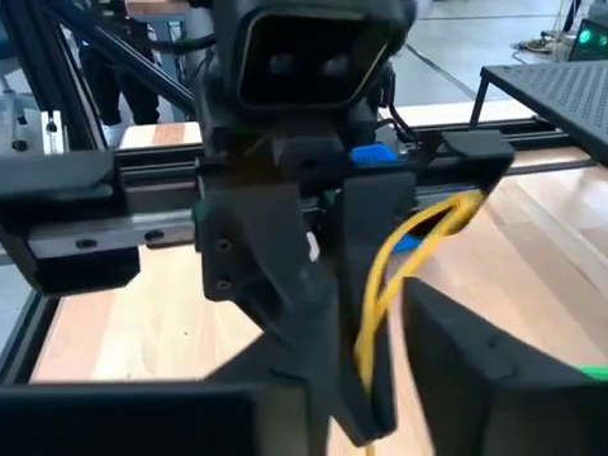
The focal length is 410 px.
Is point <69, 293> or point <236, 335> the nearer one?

Point <69, 293>

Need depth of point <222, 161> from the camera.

Approximately 14.0 cm

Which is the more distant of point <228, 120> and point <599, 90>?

Point <599, 90>

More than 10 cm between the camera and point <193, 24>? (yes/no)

Yes

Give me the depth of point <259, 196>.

Approximately 12.7 cm

